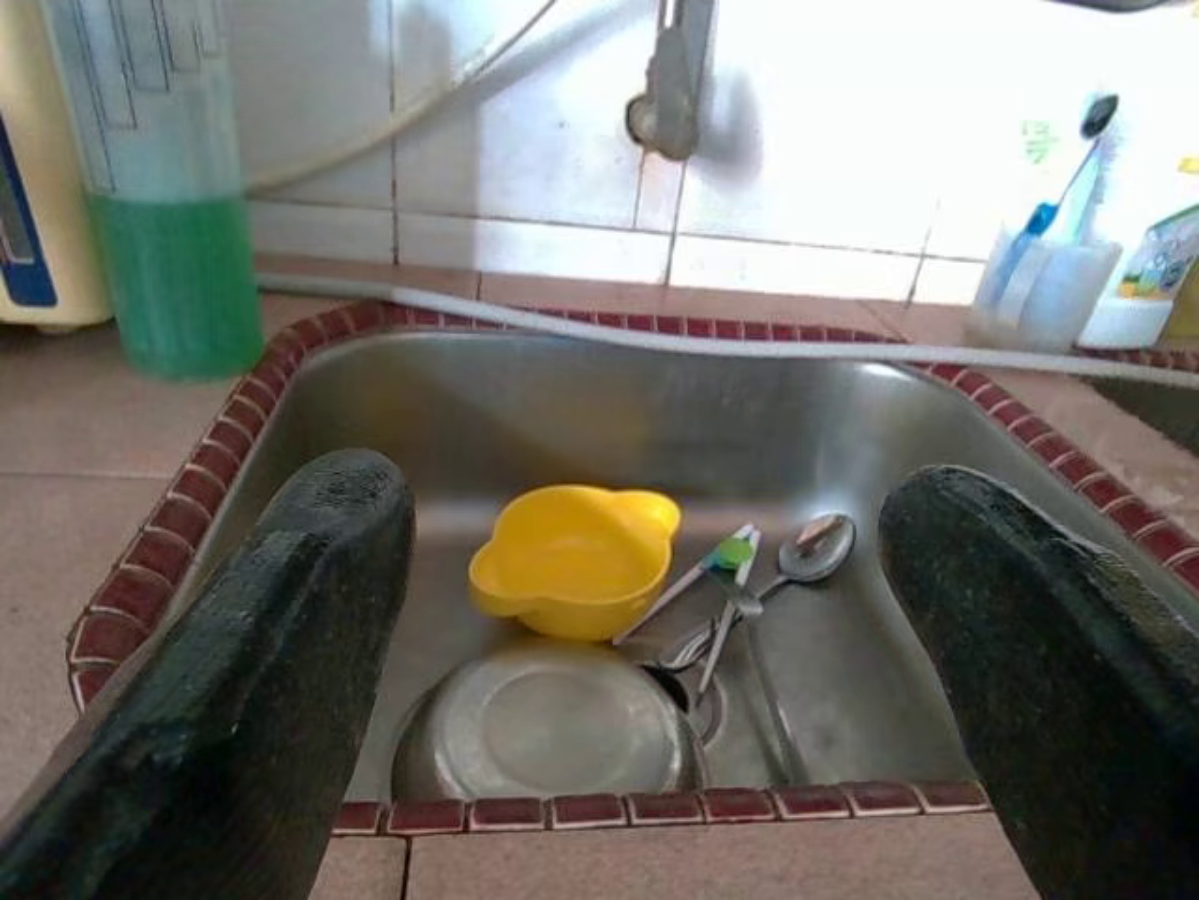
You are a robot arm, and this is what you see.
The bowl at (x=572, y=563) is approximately 103 mm in width.
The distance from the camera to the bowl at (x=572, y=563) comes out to 429 mm.
